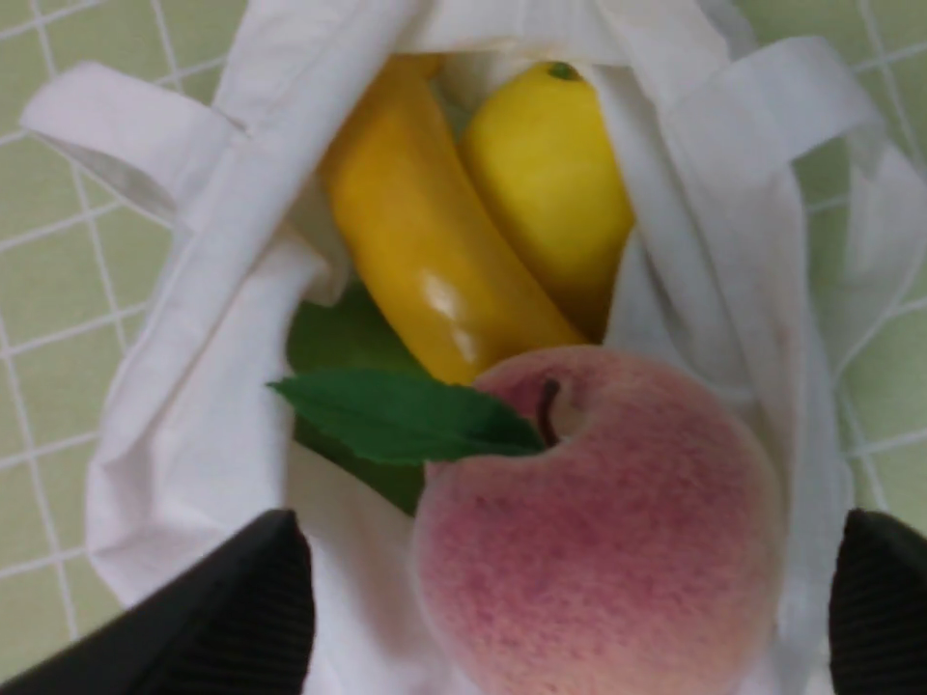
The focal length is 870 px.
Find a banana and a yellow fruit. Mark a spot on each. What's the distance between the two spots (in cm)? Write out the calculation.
Banana: at (425, 262), depth ~ 21.1 cm
Yellow fruit: at (551, 182), depth ~ 22.9 cm
Difference across the image ~ 3.8 cm
Depth difference = 22.9 - 21.1 = 1.8 cm
Straight-line distance = sqrt(difference across the image**2 + depth difference**2) = sqrt(3.8**2 + 1.8**2) = 4.2 cm
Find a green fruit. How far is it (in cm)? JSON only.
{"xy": [342, 338], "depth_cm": 22.7}
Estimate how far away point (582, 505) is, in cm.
14.8
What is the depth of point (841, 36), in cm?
29.2
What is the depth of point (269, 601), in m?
0.10
